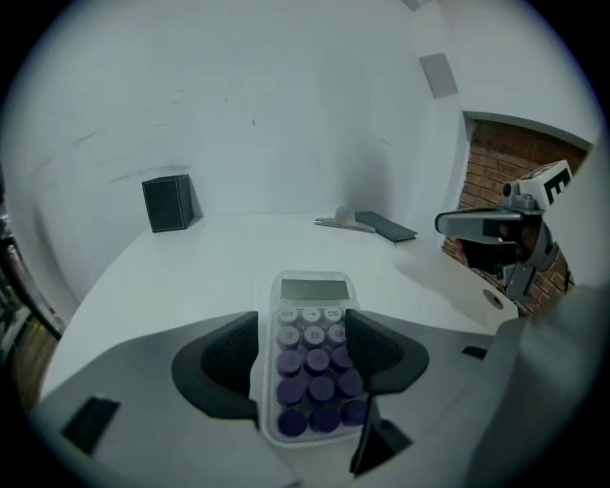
- How far does pixel x=361, y=233 lie from the point of view of this shot?
- approx. 416 millimetres
- quick q: pixel x=324, y=262 farther from cam than pixel x=365, y=254? True or false?
- false
- Using depth, how far is pixel x=279, y=201 from pixel x=324, y=262?
- approx. 280 millimetres
- Between pixel x=361, y=233 and pixel x=365, y=254, what's the distance?
- approx. 128 millimetres
